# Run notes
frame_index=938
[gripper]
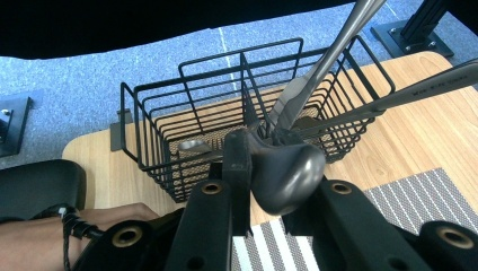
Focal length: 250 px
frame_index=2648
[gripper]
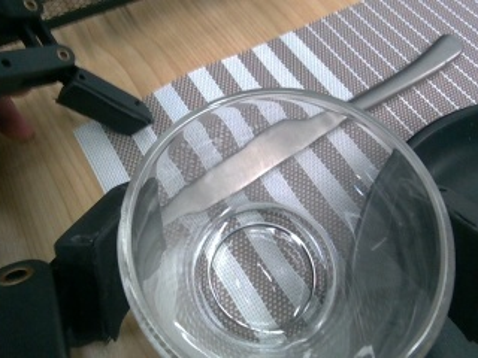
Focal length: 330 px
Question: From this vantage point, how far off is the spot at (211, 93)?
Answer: The spot at (211, 93) lies at roughly 191 millimetres from the camera.

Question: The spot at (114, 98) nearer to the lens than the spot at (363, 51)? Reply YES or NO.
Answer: YES

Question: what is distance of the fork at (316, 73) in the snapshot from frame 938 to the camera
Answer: The distance from the camera to the fork at (316, 73) in the snapshot from frame 938 is 230 millimetres.

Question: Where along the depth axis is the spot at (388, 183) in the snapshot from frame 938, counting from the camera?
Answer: In camera coordinates, the spot at (388, 183) in the snapshot from frame 938 has a depth of 299 millimetres.

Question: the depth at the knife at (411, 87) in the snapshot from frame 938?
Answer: From where the picture was taken, the knife at (411, 87) in the snapshot from frame 938 is about 168 millimetres away.

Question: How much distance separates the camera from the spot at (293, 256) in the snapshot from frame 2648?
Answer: By my estimate, the spot at (293, 256) in the snapshot from frame 2648 is 146 millimetres from the camera.

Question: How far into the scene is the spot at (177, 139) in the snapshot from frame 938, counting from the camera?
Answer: The camera is separated from the spot at (177, 139) in the snapshot from frame 938 by 331 millimetres.

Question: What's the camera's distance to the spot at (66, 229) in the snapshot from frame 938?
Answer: In camera coordinates, the spot at (66, 229) in the snapshot from frame 938 has a depth of 173 millimetres.

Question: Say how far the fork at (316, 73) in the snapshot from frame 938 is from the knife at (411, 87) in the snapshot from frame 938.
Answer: The estimated distance from the knife at (411, 87) in the snapshot from frame 938 to the fork at (316, 73) in the snapshot from frame 938 is 81 millimetres.

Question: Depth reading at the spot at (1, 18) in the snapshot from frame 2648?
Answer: In camera coordinates, the spot at (1, 18) in the snapshot from frame 2648 has a depth of 129 millimetres.

